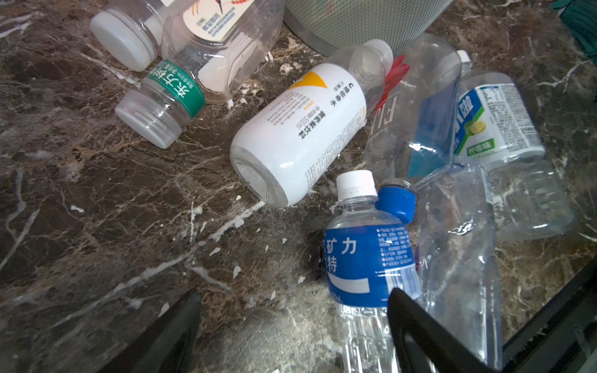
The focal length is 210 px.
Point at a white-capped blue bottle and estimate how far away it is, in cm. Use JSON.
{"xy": [370, 260], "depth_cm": 13.5}
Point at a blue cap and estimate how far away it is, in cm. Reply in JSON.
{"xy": [396, 202], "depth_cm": 17.0}
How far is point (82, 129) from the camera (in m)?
0.172
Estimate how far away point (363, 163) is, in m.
0.226
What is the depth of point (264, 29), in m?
0.187
